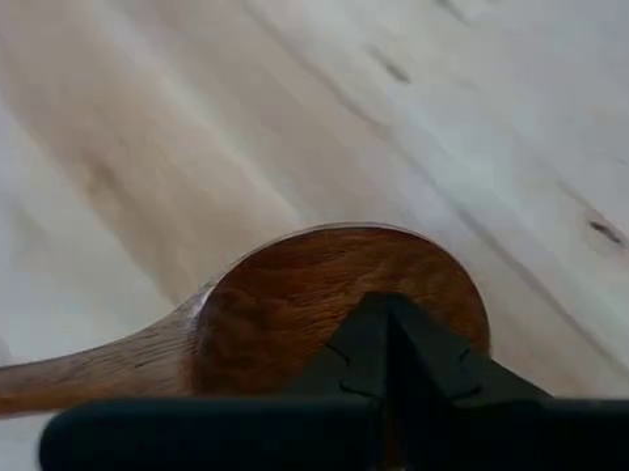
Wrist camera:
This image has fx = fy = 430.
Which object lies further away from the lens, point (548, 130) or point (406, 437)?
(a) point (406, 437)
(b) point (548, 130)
b
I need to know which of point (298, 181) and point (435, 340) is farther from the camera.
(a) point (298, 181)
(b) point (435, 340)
a
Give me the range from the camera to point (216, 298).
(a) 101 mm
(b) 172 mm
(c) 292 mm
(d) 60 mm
a
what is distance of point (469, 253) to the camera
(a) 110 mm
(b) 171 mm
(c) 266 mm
a
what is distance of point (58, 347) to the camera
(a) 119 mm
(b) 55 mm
a
